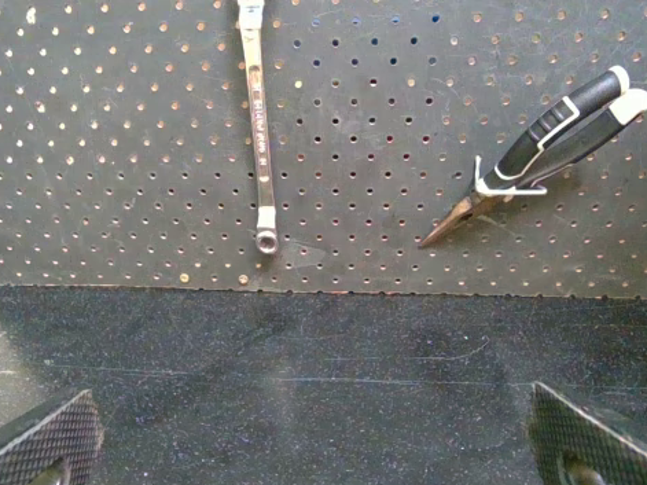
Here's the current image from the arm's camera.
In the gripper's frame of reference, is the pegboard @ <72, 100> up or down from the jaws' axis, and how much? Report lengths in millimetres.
up: 25

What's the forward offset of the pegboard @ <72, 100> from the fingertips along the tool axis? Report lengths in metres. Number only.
0.263

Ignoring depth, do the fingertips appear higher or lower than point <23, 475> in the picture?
higher

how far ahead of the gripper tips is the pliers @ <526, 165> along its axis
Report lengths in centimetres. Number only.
21.9

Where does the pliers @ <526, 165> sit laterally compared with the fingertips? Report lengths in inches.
right: 5.2

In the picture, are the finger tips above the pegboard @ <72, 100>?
no

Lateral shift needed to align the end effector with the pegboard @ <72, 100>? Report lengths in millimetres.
left: 189

